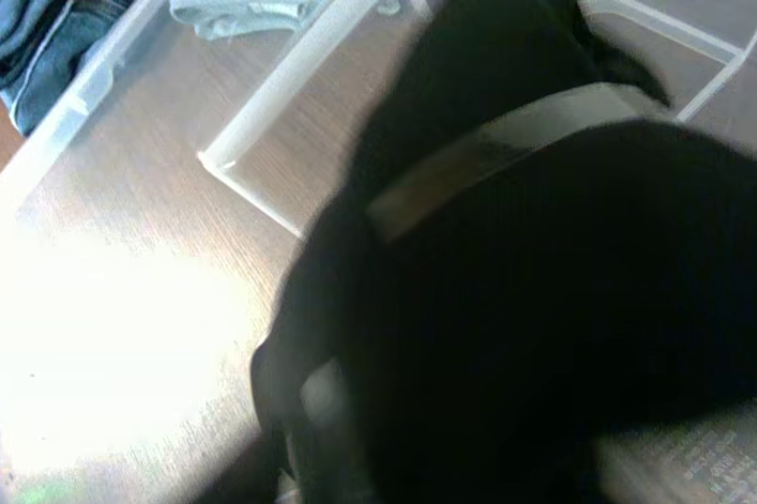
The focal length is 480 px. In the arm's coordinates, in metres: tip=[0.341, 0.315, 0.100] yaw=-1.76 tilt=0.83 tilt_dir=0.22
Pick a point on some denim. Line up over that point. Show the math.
Denim: at (24, 38)
Where the gripper would land: (490, 426)
Error right in the image ≈ -0.312 m
Error up in the image ≈ 0.265 m
Image right, in the arm's axes = (cos(yaw), sin(yaw)) = (cos(-1.76), sin(-1.76)) = (-0.188, -0.982)
Image up, in the arm's axes = (-sin(yaw), cos(yaw)) = (0.982, -0.188)
Move = error right × image right + error up × image up = -0.312 × (-0.188, -0.982) + 0.265 × (0.982, -0.188) = (0.319, 0.257) m
Goal = tip + move = (0.341, 0.315) + (0.319, 0.257) = (0.660, 0.572) m
Distance to move = √(0.319² + 0.257²) = 0.410 m
Lined up before the move (within 0.02 m)? 0.410 ≥ 0.02, so no
